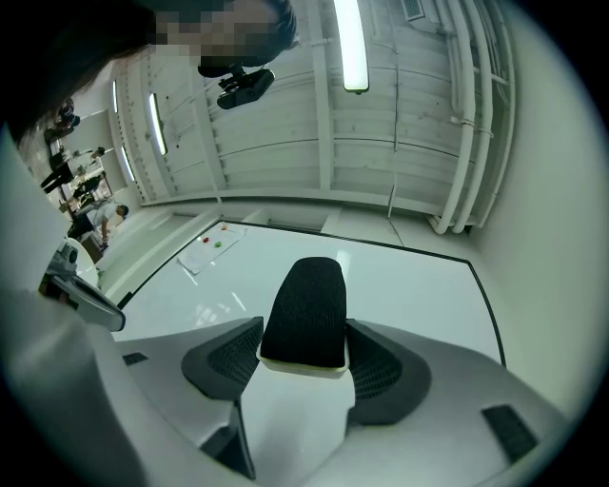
1. Give the depth of the eraser @ <307, 311> relative to the camera.
(A) 22.4 cm
(B) 6.6 cm
(C) 9.9 cm
(D) 14.9 cm
(C) 9.9 cm
2. How much greater is the camera distance to the point at <286, 212> than to the point at <253, 269>?
(A) 74.9 cm
(B) 46.2 cm
(C) 121.3 cm
(D) 28.5 cm
(C) 121.3 cm
3. which of the point at <292, 348> and the point at <226, 215> does the camera see from farther away
(A) the point at <226, 215>
(B) the point at <292, 348>
(A) the point at <226, 215>
4. how far the eraser @ <307, 311> from the point at <263, 357>
(A) 7.0 cm
(B) 4.4 cm
(B) 4.4 cm
5. How much distance separates the camera from the point at <263, 357>?
(A) 1.7 cm
(B) 8.0 cm
(C) 3.7 cm
(B) 8.0 cm
6. Is the point at <282, 262> out past 100 cm from the camera?
(A) No
(B) Yes
(A) No
7. quick q: the point at <253, 130> under 300 cm from the cam?
(A) Yes
(B) No
(A) Yes
